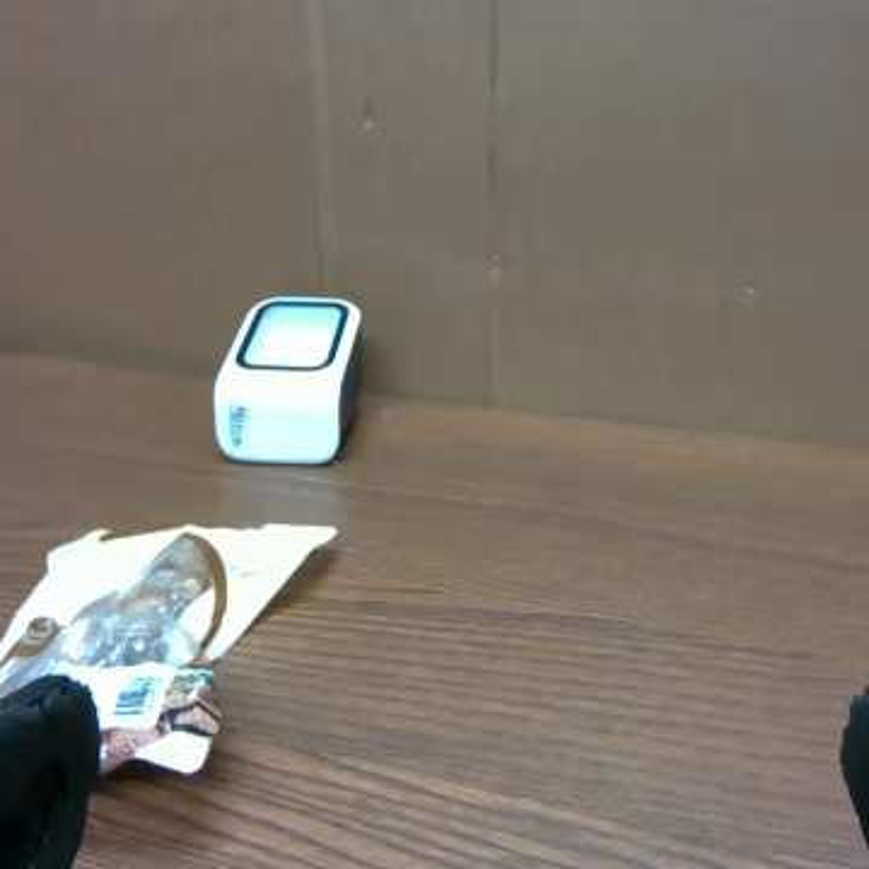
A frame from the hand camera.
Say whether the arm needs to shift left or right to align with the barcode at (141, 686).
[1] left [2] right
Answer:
[1] left
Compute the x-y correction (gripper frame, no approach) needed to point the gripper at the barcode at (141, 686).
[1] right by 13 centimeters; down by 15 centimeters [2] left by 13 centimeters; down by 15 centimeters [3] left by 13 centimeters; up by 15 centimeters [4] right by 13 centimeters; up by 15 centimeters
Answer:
[2] left by 13 centimeters; down by 15 centimeters
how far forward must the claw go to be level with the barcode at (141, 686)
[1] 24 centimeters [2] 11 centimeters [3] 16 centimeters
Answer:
[3] 16 centimeters
